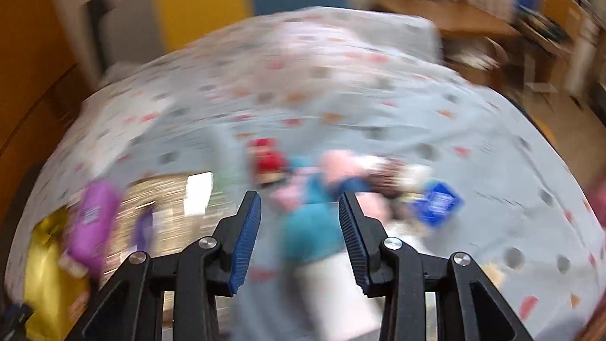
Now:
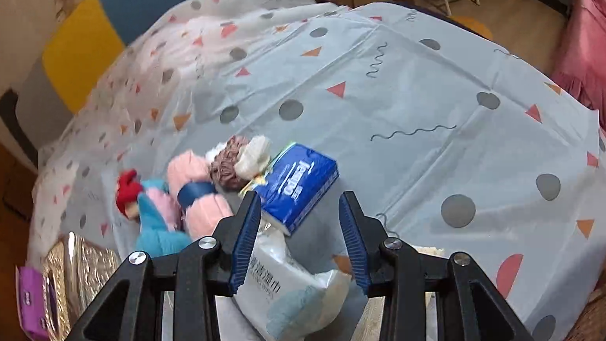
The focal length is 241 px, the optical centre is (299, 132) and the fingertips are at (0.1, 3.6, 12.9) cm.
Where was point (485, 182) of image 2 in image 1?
[531, 246]
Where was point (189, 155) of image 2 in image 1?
[346, 154]
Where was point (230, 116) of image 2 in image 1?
[373, 135]
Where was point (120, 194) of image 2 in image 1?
[263, 157]
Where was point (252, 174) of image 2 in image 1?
[409, 189]
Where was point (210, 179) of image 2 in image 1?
[368, 181]
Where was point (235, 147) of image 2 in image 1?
[397, 164]
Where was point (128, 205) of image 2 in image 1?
[263, 171]
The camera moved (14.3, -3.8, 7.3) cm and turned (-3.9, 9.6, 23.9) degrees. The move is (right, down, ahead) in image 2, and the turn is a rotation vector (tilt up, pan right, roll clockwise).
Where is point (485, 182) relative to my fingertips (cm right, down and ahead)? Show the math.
Match in image 1: (531, 246)
Lens distortion: too large to triangulate
Depth ≈ 16.3 cm
Right of the camera ≈ 16.5 cm
Down from the camera ≈ 4.4 cm
Offset = (right, down, depth) - fingertips = (16.5, 4.4, 16.3) - (0.1, 3.6, 12.9) = (16.4, 0.8, 3.4) cm
Would the fingertips close on that exact spot? no
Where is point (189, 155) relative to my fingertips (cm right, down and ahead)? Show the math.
Match in image 1: (346, 154)
Lens distortion: too large to triangulate
Depth ≈ 25.7 cm
Right of the camera ≈ -12.7 cm
Down from the camera ≈ 2.6 cm
Offset = (right, down, depth) - fingertips = (-12.7, 2.6, 25.7) - (0.1, 3.6, 12.9) = (-12.8, -1.0, 12.8) cm
Would the fingertips close on that exact spot? no
